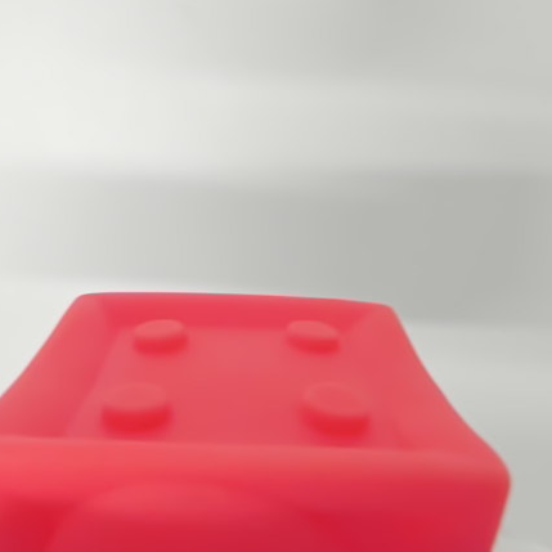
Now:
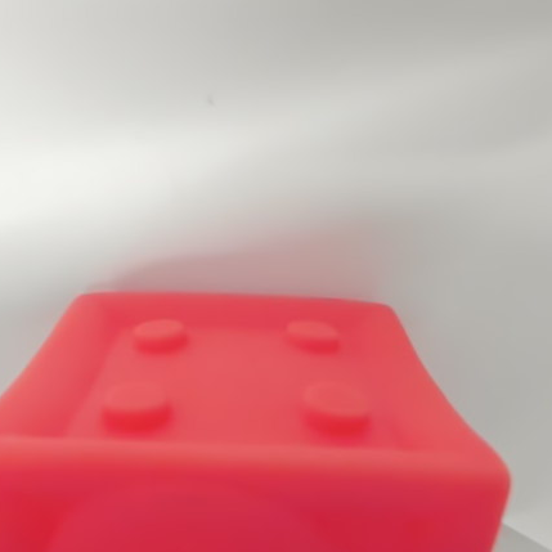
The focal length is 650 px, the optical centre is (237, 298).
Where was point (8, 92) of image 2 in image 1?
[140, 275]
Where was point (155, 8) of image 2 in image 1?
[208, 266]
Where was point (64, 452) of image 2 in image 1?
moved
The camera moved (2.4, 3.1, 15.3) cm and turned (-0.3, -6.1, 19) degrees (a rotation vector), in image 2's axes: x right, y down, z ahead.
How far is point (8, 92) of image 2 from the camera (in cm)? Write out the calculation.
Same point in image 1: (140, 275)
Lens distortion: small
With the camera's turn undone = (140, 275) rotated by (0.3, 6.1, -19) degrees = (206, 293)
Disparity in y = 293 - 92 = 201 px
Pixels from centre = 293 - 298 = -5 px
Depth = (focal length * move down - pixels from centre * move ahead) / disparity = (650 * 3.1 - (-5) * 15.3) / 201 = (2015 - (-76.5)) / 201 = 2091.5 / 201 = 10.4 cm
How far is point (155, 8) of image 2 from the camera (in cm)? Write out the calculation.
Same point in image 1: (208, 266)
Lens distortion: small
With the camera's turn undone = (208, 266) rotated by (0.3, 6.1, -19) degrees = (267, 262)
Disparity in y = 262 - 8 = 254 px
Pixels from centre = 262 - 298 = -36 px
Depth = (focal length * move down - pixels from centre * move ahead) / disparity = (650 * 3.1 - (-36) * 15.3) / 254 = (2015 - (-550.8)) / 254 = 2565.8 / 254 = 10.1 cm
